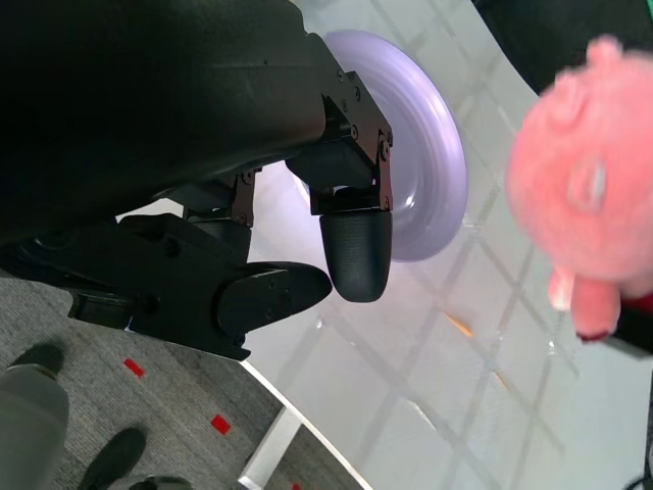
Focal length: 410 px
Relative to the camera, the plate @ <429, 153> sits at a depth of 369 mm.
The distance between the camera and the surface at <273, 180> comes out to 288 mm.
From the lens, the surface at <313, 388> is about 279 mm away.
